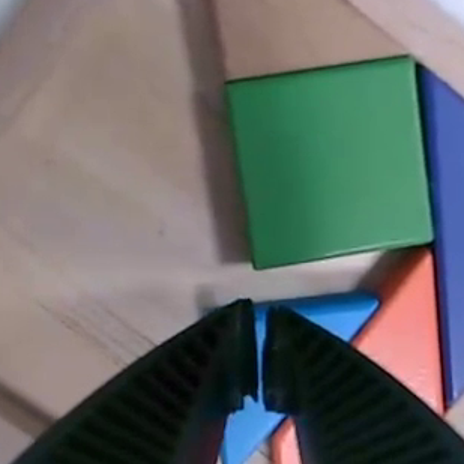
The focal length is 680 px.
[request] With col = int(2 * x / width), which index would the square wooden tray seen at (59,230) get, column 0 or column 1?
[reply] column 0
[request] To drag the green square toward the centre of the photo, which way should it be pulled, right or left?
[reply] left
